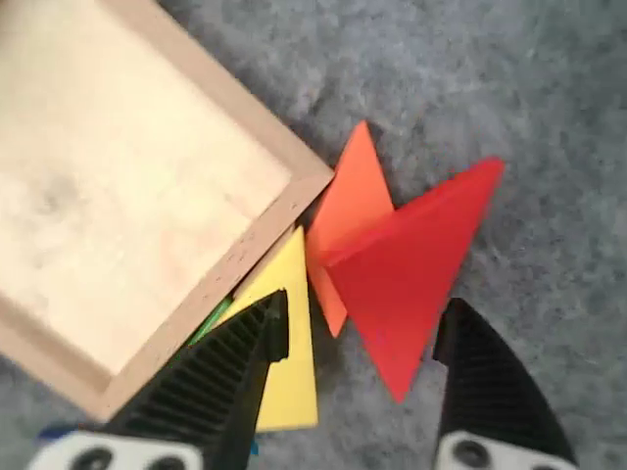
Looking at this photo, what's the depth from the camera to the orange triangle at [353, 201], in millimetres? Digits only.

154

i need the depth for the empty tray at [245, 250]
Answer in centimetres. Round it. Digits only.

16

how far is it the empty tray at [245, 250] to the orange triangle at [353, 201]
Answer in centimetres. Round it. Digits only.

4

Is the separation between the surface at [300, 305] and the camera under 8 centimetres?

No

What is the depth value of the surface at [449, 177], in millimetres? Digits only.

162

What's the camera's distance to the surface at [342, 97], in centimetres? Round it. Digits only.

15

